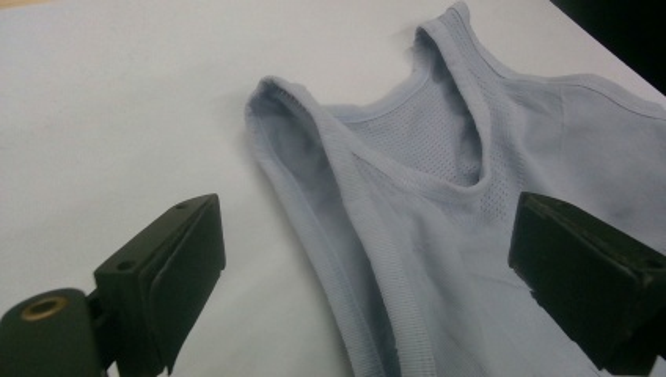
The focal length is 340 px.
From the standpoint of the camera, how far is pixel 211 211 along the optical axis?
9.1 cm

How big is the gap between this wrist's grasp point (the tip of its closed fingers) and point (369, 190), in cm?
6.2

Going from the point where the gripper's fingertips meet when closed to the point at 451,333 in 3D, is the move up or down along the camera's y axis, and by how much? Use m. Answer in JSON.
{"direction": "down", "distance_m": 0.052}

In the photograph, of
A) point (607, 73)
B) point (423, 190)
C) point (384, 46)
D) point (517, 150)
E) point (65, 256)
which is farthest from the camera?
point (607, 73)

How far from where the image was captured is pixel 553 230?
79 millimetres

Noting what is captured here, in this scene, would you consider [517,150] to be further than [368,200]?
Yes

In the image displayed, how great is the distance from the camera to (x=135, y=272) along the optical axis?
61 mm

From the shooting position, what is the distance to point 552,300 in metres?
0.079

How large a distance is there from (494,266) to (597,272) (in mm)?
137

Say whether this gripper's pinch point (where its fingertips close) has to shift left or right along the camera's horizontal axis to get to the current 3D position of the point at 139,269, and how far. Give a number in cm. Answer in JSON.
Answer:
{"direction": "left", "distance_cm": 4.5}

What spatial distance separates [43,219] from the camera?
155mm

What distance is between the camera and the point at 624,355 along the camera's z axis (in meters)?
0.064

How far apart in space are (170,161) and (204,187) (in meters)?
0.024

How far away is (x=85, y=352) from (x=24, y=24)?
23.6 cm

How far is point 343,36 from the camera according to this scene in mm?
272

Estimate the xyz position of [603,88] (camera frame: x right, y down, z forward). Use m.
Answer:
(0.187, -0.069, 0.234)

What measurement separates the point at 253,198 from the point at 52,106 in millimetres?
117

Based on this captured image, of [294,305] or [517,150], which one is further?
[517,150]

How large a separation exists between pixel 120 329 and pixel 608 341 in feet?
0.303

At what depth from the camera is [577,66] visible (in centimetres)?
35.5

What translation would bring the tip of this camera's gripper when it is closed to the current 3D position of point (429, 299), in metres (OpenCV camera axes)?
(0.032, 0.041, 0.035)

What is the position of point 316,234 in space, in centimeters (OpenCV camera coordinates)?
(-0.9, 2.5, 18.5)

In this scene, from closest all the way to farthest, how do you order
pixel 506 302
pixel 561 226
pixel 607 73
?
pixel 561 226, pixel 506 302, pixel 607 73

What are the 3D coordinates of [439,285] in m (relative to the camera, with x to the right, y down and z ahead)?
(0.047, 0.043, 0.150)

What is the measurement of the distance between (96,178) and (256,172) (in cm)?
7.9

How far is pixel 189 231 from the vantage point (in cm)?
7.9
